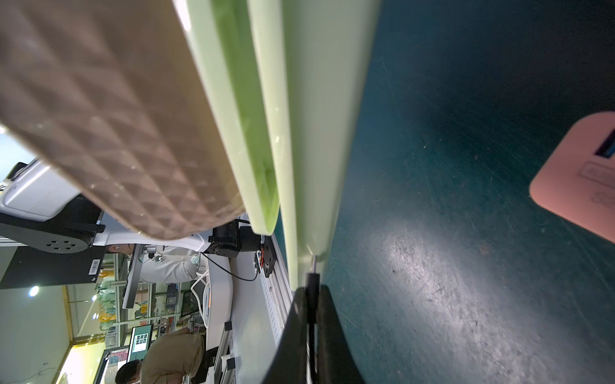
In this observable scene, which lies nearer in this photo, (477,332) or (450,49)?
(477,332)

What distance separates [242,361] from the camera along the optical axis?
2.203 ft

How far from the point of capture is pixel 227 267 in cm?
87.6

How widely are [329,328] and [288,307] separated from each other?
41.1cm

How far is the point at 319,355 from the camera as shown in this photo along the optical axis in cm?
6.7

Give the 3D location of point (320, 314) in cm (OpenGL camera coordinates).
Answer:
(0.5, -4.7, -8.1)

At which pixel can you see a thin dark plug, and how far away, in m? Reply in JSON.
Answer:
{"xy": [313, 280], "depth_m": 0.093}

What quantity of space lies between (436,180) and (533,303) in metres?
0.099

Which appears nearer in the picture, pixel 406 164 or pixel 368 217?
pixel 406 164

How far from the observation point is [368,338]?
24.6 centimetres

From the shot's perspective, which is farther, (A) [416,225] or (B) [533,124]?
(A) [416,225]

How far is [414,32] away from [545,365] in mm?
274

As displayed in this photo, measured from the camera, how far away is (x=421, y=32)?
225 millimetres

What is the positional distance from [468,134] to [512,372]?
15.7cm

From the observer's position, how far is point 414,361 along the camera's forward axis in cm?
19.7

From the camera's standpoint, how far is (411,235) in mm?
212

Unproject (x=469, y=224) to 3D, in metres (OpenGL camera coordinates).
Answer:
(0.128, -0.033, -0.170)

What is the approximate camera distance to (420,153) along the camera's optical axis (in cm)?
21.3
